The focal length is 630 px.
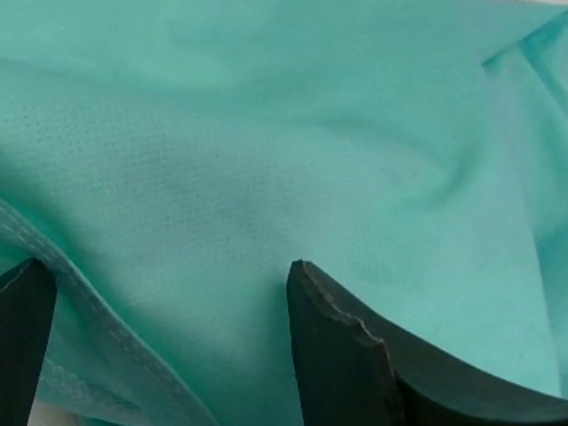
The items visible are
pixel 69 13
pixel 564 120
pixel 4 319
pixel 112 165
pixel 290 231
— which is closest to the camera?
pixel 4 319

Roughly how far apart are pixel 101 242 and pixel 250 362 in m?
0.042

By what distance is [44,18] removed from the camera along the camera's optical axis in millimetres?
174

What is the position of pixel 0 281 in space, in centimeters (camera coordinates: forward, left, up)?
(11.9, 5.6, -1.4)

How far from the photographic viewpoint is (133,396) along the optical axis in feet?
0.455

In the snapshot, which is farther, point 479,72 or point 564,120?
point 564,120

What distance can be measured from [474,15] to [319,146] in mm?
127

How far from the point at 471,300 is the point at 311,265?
0.061 metres

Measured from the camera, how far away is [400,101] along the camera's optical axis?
203mm

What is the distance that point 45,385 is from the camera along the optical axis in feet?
0.471

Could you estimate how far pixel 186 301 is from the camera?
134 mm

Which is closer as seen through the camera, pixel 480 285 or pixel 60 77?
pixel 60 77

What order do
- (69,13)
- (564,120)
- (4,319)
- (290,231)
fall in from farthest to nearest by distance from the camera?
(564,120), (69,13), (290,231), (4,319)

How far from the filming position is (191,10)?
195mm

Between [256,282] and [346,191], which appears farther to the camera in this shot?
[346,191]

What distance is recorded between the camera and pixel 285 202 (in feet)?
0.501

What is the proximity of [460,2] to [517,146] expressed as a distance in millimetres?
61

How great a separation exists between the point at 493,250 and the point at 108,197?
0.118 metres

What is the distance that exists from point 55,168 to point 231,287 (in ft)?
0.154

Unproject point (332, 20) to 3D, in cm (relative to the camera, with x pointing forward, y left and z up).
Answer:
(21.4, -1.6, 6.5)

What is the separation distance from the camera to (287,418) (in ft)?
0.465

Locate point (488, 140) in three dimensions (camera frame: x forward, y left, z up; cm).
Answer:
(20.4, -6.3, 2.3)

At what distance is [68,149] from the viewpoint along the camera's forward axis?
4.81 inches
